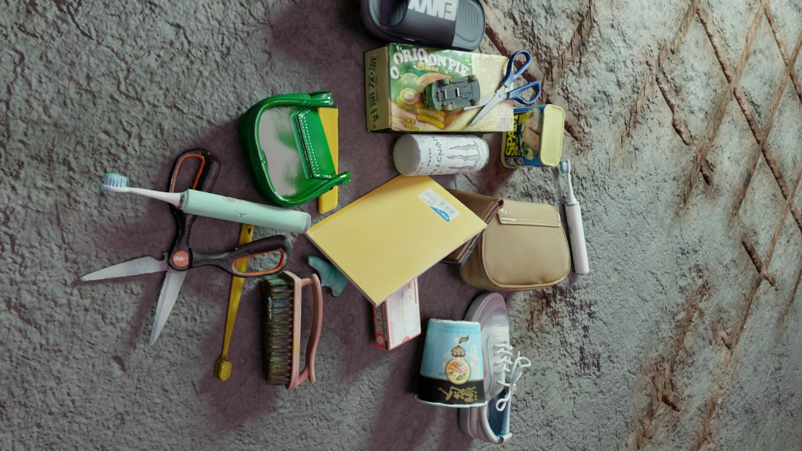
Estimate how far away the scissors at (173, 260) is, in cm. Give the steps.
Opposite edges: (204, 148), (81, 280)
Physical size across the view ≈ 20.3 cm
Size in pixels = sqrt((204 - 81)^2 + (280 - 148)^2) = 180 px
Focal length ≈ 570 px
Distance from the camera = focal length * physical size / size in pixels = 570 * 20.3 / 180 = 64.3 cm
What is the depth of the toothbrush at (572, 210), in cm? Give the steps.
Opposite edges: (565, 159), (582, 274)
Physical size across the view ≈ 21.6 cm
Size in pixels = sqrt((582 - 565)^2 + (274 - 159)^2) = 116 px
Distance from the camera = focal length * physical size / size in pixels = 570 * 21.6 / 116 = 106.1 cm
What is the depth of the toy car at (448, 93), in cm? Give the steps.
Opposite edges: (423, 98), (480, 90)
Physical size across the view ≈ 7.6 cm
Size in pixels = sqrt((480 - 423)^2 + (98 - 90)^2) = 58 px
Distance from the camera = focal length * physical size / size in pixels = 570 * 7.6 / 58 = 74.7 cm
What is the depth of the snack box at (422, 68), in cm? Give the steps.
Opposite edges: (365, 100), (513, 101)
Physical size across the view ≈ 21.4 cm
Size in pixels = sqrt((513 - 365)^2 + (101 - 100)^2) = 148 px
Distance from the camera = focal length * physical size / size in pixels = 570 * 21.4 / 148 = 82.4 cm
